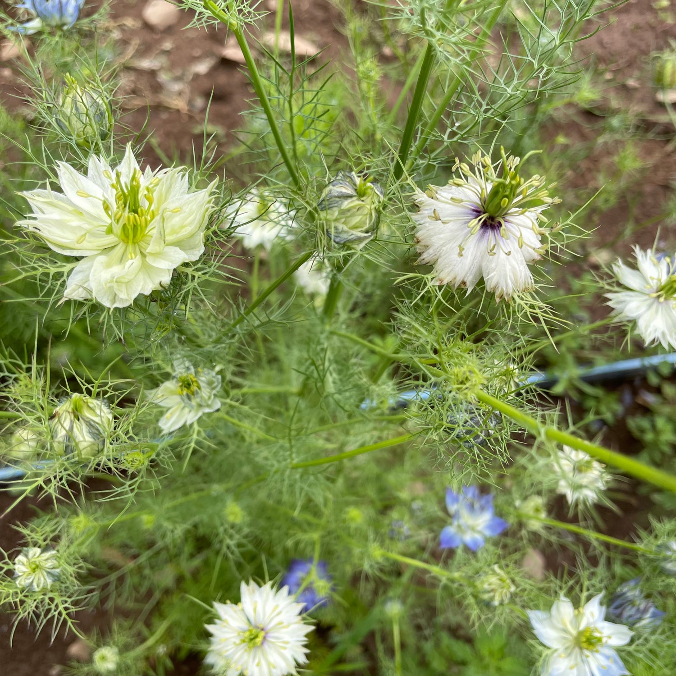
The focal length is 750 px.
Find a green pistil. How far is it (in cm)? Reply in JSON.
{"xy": [130, 209], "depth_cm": 17.1}
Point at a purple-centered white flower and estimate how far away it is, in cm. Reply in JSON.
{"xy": [483, 227], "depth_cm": 17.1}
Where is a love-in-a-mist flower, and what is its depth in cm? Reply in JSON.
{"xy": [121, 226], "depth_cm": 17.1}
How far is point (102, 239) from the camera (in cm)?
17.3
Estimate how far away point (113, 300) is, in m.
0.165
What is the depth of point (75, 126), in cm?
19.0
